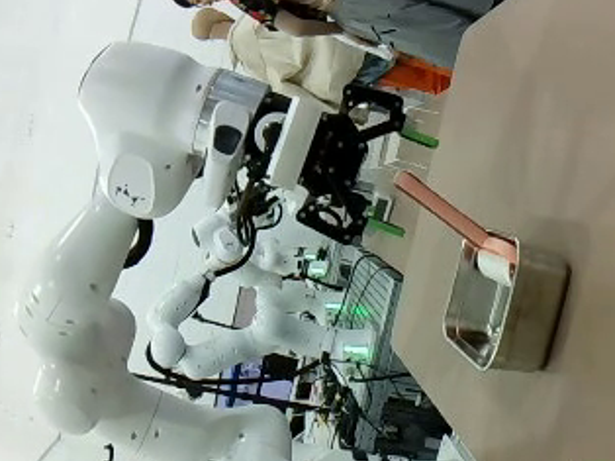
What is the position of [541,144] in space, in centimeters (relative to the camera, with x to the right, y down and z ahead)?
(25.8, -9.9, 75.7)

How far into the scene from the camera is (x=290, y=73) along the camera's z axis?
3424mm

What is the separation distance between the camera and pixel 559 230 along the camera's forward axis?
0.657m

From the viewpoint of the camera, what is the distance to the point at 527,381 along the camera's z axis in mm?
645

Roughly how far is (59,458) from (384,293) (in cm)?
325.9

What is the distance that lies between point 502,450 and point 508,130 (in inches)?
16.42

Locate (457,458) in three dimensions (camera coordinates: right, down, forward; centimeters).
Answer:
(25.5, 39.1, 115.7)

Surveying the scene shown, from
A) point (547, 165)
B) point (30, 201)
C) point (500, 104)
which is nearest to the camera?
point (547, 165)

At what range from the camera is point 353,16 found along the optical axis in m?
2.312

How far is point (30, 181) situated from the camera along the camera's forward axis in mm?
4572

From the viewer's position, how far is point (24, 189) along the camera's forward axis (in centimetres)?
456.7

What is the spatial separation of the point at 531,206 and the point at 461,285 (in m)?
0.117

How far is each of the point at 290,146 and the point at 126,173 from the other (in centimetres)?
18.5

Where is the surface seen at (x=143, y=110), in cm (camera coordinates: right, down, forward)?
(-15.6, -11.4, 65.7)

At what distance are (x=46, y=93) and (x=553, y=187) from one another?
4.418 meters

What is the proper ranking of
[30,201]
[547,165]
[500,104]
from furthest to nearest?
1. [30,201]
2. [500,104]
3. [547,165]

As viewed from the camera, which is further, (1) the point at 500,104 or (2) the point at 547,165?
(1) the point at 500,104

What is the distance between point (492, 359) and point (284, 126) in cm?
27.1

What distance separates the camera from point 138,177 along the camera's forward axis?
0.684 meters

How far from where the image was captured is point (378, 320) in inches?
91.47

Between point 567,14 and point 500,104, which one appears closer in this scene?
point 567,14

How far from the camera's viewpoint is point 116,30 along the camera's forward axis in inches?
181.38
